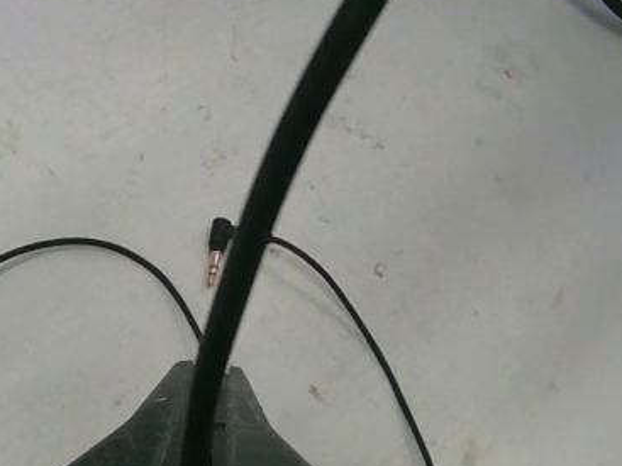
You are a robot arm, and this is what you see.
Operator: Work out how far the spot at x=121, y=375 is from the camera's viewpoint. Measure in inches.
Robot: Roughly 9.7 inches.
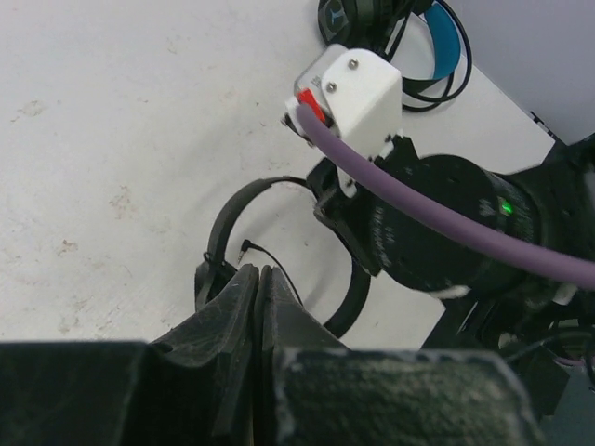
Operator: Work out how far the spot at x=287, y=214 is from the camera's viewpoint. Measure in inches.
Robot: Roughly 18.4 inches.
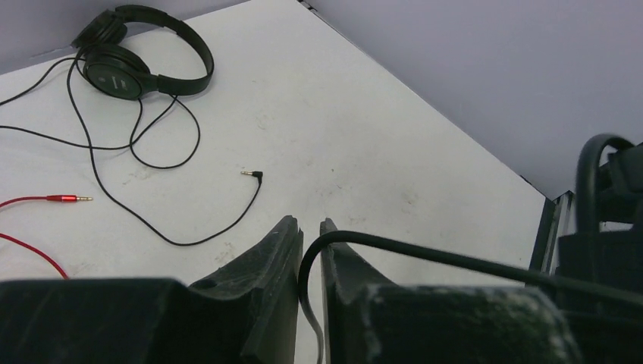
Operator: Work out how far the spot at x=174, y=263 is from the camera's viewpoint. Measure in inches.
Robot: Roughly 13.6 inches.
